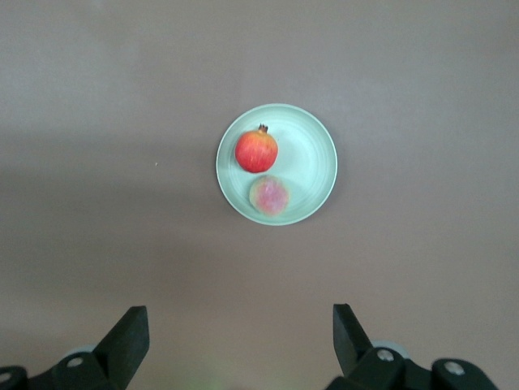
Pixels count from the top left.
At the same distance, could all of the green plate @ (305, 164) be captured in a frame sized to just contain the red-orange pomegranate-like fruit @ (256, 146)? no
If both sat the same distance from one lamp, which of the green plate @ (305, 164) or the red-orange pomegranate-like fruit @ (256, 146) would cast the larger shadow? the green plate
